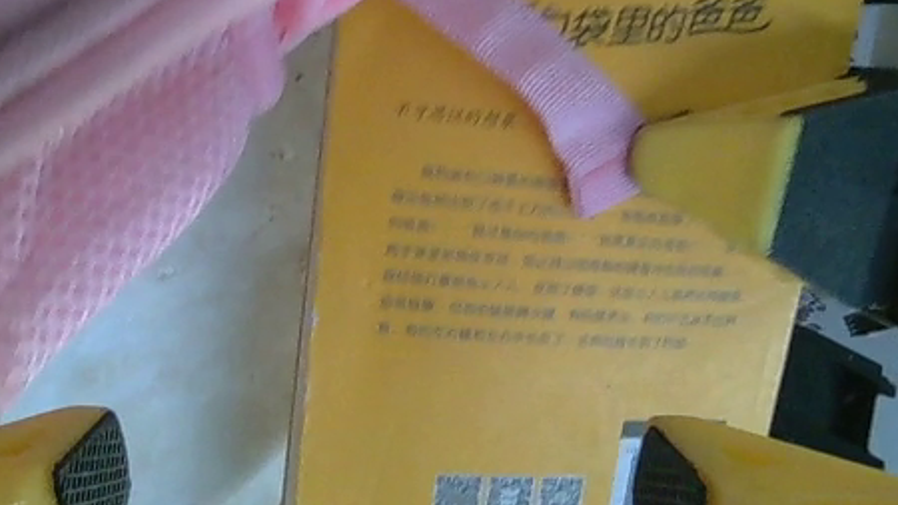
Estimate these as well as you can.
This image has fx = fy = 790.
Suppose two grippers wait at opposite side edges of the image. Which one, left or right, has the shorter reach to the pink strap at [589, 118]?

right

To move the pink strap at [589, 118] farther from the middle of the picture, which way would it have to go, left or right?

right

